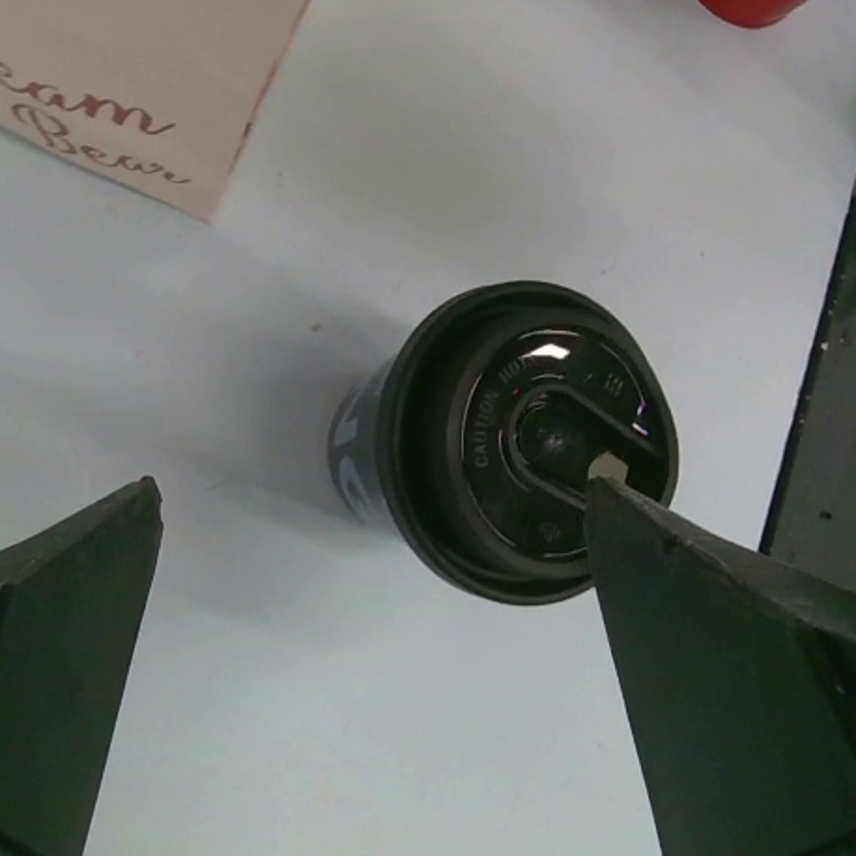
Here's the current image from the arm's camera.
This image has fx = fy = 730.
Could you estimate how far the bag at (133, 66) is from the fingertips of the gripper in m? 0.128
